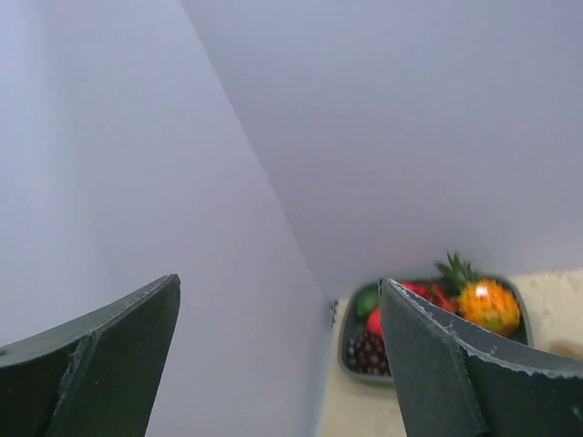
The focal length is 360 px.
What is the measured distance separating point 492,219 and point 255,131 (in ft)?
1.68

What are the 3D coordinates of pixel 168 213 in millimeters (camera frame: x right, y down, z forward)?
(-175, -11, 480)

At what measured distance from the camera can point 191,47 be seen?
0.60 m

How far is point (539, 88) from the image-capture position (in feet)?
1.85

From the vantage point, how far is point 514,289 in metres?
0.69

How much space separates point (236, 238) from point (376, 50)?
393 mm

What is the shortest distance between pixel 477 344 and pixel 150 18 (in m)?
0.60

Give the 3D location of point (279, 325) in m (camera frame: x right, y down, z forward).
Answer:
(-0.036, 0.205, 0.698)

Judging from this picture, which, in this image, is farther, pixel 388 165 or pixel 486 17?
pixel 388 165

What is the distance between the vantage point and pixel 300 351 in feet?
2.48

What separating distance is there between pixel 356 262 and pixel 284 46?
1.649 ft

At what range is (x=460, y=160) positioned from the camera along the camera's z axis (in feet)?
2.17

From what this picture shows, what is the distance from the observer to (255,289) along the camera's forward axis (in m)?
0.64

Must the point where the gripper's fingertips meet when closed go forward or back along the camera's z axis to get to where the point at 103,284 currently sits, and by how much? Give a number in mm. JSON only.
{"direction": "forward", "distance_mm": 226}

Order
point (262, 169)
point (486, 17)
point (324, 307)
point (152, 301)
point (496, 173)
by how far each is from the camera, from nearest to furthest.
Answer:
point (152, 301) < point (486, 17) < point (496, 173) < point (262, 169) < point (324, 307)

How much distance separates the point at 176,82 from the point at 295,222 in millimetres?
401

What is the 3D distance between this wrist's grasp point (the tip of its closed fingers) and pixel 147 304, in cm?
5.3

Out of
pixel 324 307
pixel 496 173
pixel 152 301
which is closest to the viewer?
pixel 152 301

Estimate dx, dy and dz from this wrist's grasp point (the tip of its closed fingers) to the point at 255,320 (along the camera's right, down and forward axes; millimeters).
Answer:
(-65, 151, 476)

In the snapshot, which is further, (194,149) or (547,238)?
(547,238)

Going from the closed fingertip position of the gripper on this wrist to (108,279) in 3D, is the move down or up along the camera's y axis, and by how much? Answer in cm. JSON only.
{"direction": "down", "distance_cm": 3.9}

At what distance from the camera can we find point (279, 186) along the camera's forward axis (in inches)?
30.64

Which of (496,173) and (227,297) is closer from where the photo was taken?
(227,297)

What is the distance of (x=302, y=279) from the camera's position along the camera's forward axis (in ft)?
2.77

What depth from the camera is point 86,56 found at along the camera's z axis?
0.41 m

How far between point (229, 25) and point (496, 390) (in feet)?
2.19

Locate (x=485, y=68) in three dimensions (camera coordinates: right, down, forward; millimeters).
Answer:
(303, -245, 564)
